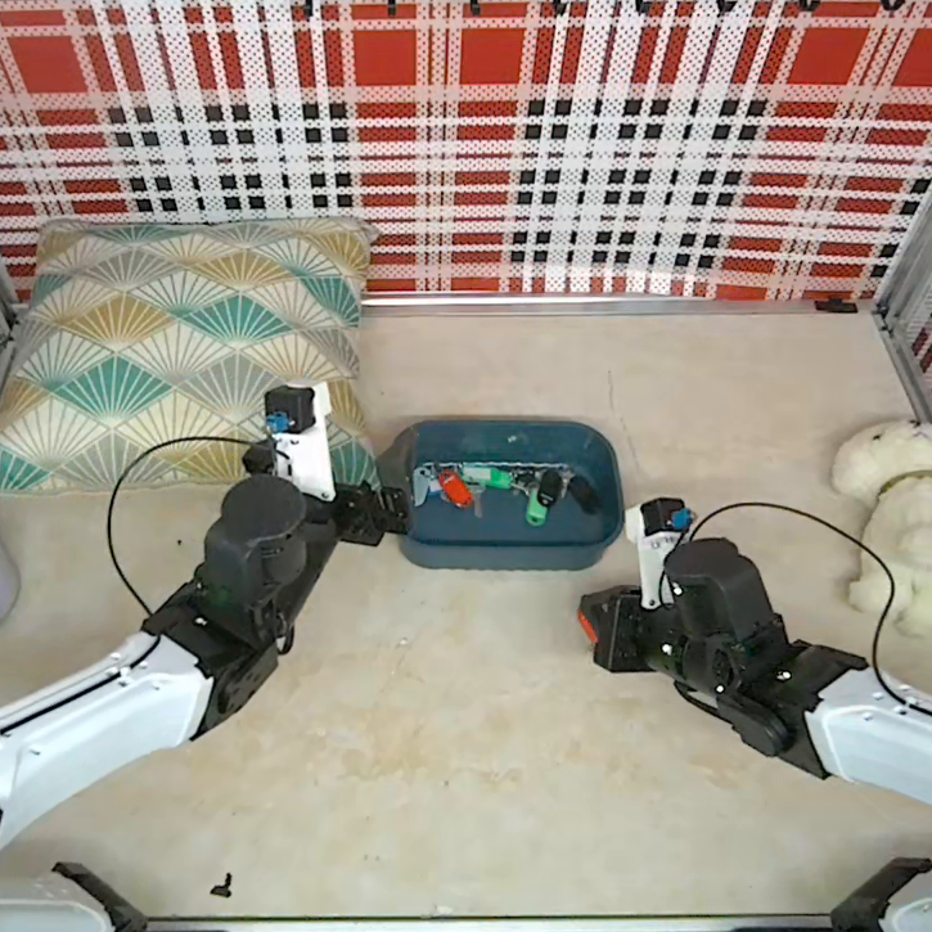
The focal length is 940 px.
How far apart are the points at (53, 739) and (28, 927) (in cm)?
14.7
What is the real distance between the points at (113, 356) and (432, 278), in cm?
47.5
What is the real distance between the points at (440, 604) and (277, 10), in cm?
63.4
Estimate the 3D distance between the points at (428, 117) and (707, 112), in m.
0.32
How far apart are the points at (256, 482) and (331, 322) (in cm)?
44.9
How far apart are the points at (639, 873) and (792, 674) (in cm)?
27.1
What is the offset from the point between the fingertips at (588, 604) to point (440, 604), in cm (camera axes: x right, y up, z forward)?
-13.8, -1.7, 7.6
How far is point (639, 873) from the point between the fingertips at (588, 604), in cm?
23.0
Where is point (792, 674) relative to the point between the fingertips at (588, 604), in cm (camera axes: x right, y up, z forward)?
9.8, 0.4, -23.6
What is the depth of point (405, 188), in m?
1.16
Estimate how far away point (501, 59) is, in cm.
101.4
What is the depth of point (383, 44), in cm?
100.5
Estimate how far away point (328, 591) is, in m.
0.97
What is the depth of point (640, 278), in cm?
127.6
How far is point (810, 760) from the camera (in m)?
0.63
